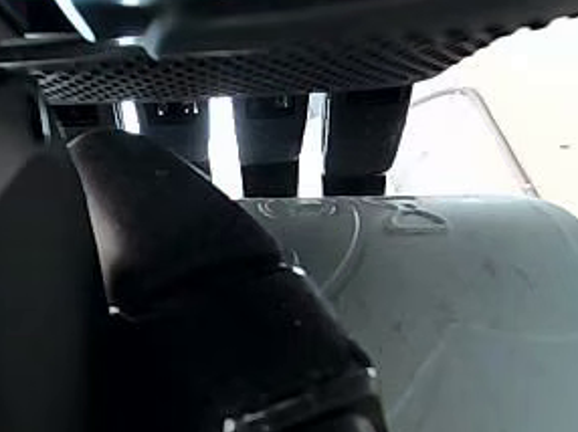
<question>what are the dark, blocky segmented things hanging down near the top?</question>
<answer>robot fingers</answer>
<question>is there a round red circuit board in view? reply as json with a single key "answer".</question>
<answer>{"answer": "no"}</answer>
<question>Which of these two is further from the camera: pixel column 41, row 277, pixel column 556, row 354? Answer in JSON.</question>
<answer>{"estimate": "pixel column 556, row 354"}</answer>
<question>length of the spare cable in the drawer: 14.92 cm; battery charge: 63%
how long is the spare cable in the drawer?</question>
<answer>the spare cable in the drawer is 14.92 cm long.</answer>
<question>I'd like the distance from the camera to pixel column 520, row 348. In mm, please. Answer in JSON.</question>
<answer>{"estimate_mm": 82}</answer>
<question>200 millimeters: is the point @ column 510, row 388 farther than that from the camera? Answer in JSON.</question>
<answer>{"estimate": false}</answer>
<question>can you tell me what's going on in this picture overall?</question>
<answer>it's a close-up from a robot hand, with dark jointed fingers across the top and left. a smooth, pale grey-green object with some raised markings sits right by the fingers. the background is very bright and mostly washed out.</answer>
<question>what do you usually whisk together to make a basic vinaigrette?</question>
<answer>oil and vinegar</answer>
<question>Determine whether pixel column 358, row 380 or pixel column 562, row 321 is closer to the camera. Answer in JSON.</question>
<answer>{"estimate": "pixel column 358, row 380"}</answer>
